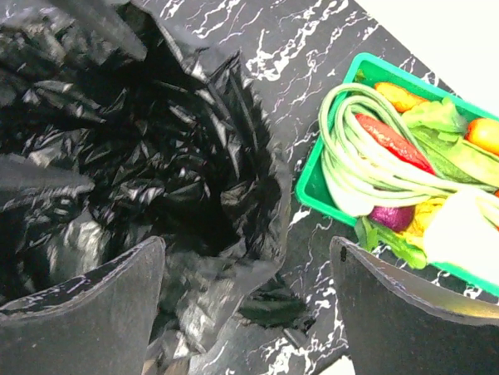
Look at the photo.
**Question:** If you want to line up with the trash bag at x=163, y=133, is it a left or a right move?
**Answer:** Left

**Question:** Say whether the green tray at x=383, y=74 is less than 20 cm from the pincer tips.
**Answer:** No

**Question:** How much approach distance remains between the fingertips and the trash bag at x=163, y=133? Measure in cm.
**Answer:** 20.7 cm

